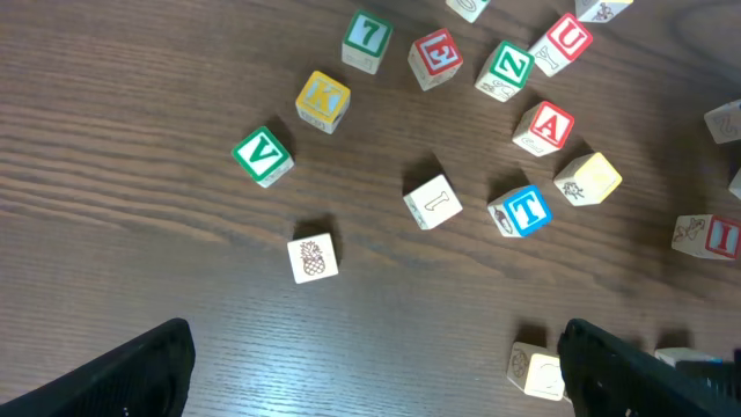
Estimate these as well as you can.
Which way would you flick the red-faced cube seen at 435,58, right or left from the camera's view, to widen its gap to the yellow-faced cube seen at 322,102?
right
Which way, right or left, would the yellow-faced cube seen at 322,102 travel in the picture if someone kicked it straight at the red-faced cube seen at 435,58?
right
Ranked by vertical place in the image, with rank 1 nearest the top edge, which of the red-faced cube seen at 435,58 or the white picture cube seen at 433,203 has the higher-numbered rank?
the white picture cube
